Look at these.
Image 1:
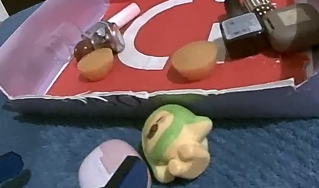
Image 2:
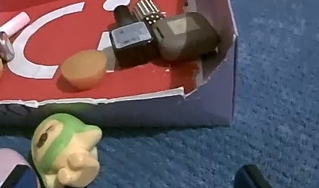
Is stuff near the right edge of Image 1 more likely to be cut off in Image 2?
no
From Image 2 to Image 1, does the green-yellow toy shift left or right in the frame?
right
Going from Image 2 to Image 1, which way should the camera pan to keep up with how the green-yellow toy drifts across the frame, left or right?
right
